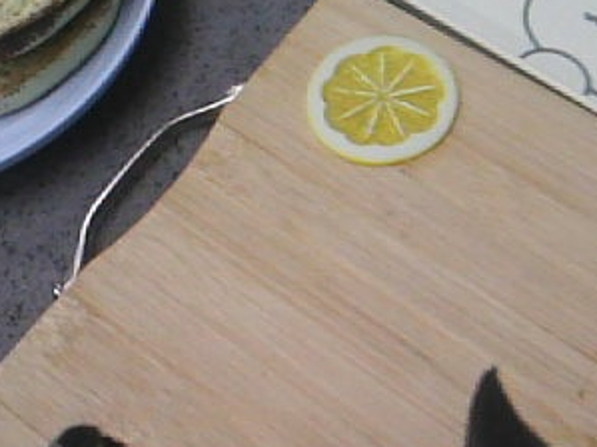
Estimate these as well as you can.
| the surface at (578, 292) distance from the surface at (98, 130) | 200 millimeters |
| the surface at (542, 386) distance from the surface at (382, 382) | 54 millimeters |
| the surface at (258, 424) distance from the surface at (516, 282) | 104 millimeters |
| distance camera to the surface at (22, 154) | 375 millimeters |
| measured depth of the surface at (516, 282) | 351 millimeters |
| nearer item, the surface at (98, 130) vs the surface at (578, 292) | The surface at (578, 292) |
